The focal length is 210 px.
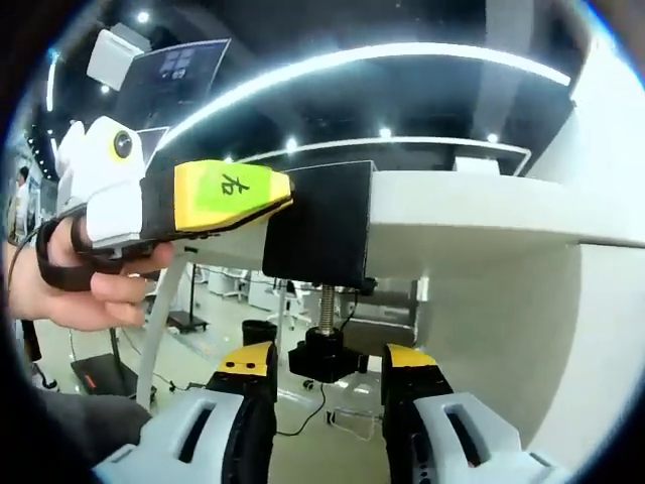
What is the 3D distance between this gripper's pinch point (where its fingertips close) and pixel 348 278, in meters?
0.063

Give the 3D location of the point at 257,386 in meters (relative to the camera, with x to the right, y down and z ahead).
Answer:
(-0.027, 0.053, 0.062)

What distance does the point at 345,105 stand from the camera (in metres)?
2.522

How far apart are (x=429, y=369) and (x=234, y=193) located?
10.7 cm

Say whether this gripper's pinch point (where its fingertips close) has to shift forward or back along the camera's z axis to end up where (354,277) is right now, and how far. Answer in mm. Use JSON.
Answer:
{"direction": "back", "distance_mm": 49}

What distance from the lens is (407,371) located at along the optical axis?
0.073m

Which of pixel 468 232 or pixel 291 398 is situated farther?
pixel 291 398

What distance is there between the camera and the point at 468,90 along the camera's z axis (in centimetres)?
172.3

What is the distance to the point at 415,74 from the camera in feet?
5.828

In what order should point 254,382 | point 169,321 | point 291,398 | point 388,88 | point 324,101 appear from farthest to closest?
point 324,101
point 388,88
point 169,321
point 291,398
point 254,382

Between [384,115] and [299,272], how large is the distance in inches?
125.78

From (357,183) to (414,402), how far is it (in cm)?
8.4

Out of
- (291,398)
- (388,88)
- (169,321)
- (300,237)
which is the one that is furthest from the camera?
(388,88)

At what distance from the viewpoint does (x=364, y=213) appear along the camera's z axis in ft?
0.260

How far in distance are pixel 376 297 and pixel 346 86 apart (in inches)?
99.35

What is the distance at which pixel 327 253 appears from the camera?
84 millimetres

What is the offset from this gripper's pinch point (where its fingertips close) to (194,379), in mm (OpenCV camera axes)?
(-761, 683, 666)

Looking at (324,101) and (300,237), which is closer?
(300,237)

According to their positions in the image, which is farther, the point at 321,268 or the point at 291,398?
the point at 291,398

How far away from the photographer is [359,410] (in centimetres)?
79.4

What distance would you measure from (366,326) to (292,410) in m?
0.592

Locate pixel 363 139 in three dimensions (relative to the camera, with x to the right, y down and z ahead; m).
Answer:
(0.492, -1.644, 3.064)

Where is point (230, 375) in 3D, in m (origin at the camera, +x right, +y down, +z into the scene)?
(-0.041, 0.053, 0.066)

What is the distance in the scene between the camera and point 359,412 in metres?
0.778

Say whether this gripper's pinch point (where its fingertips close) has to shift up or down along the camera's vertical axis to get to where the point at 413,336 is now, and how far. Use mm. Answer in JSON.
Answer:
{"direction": "down", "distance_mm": 405}

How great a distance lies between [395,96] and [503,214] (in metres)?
2.974

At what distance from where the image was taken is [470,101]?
6.143ft
